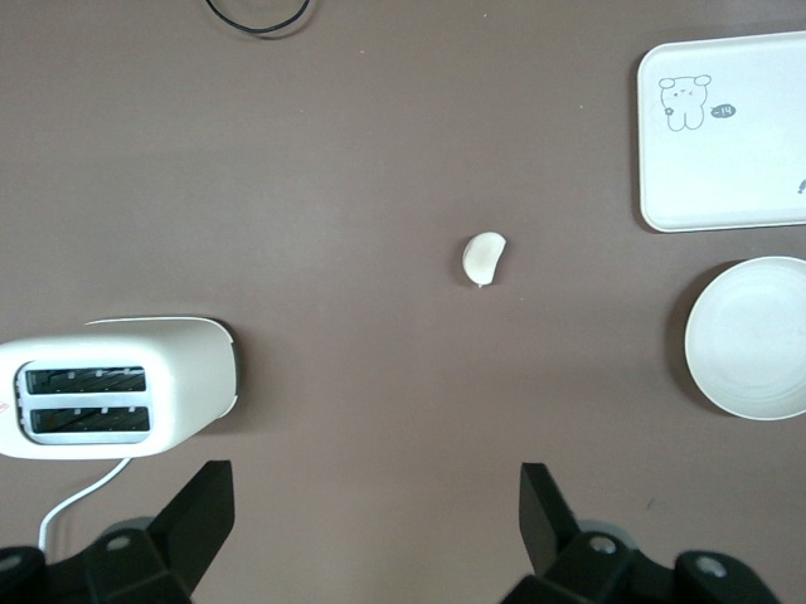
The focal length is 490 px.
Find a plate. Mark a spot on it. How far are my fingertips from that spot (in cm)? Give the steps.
Where the fingertips would meet: at (376, 491), depth ≈ 16.4 cm
Plate: at (746, 330), depth ≈ 59.8 cm
Ahead = object depth - fingertip depth = 59.8 - 16.4 = 43.4 cm
Right of the fingertips ≈ 42.9 cm
Down from the fingertips ≈ -3.4 cm
Straight-line distance = √(ahead² + right² + down²) = √(43.4² + 42.9² + (-3.4)²) = 61.1 cm
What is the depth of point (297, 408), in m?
0.64
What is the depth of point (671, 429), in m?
0.62
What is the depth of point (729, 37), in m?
0.58
